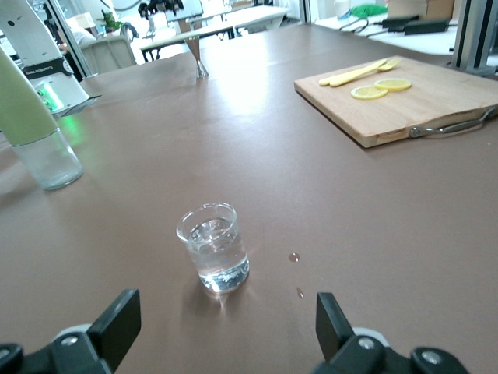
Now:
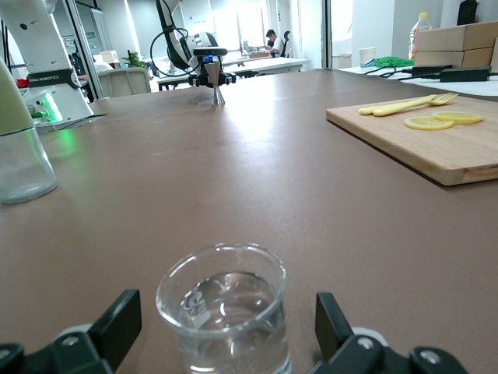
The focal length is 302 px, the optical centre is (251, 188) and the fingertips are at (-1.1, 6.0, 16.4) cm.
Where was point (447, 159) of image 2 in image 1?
[368, 127]
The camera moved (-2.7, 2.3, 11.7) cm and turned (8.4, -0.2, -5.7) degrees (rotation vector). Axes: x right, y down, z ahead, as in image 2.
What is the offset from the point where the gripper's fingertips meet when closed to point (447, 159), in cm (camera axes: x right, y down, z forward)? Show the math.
In image 1: (368, 127)
Lens distortion: small
Without the rotation = (368, 127) rotated by (-8.4, 0.2, 5.7) degrees = (371, 184)
Parallax in x = 371 - 447 = -76 px
Pixels from centre = 371 - 251 = 120 px
Depth = (focal length * move right - pixels from centre * move ahead) / parallax = (302 * (-2.7) - 120 * 11.7) / (-76) = (-815.4 - 1404) / (-76) = -2219.4 / (-76) = 29.2 cm
Right of the camera ~ 19.2 cm
Down from the camera ~ -2.8 cm
From the fingertips = (right, down, depth) - fingertips = (19.2, -2.8, 29.2) - (-1.1, 6.0, 16.4) = (20.3, -8.8, 12.8) cm
If I closed now, would that point be between the fingertips? no
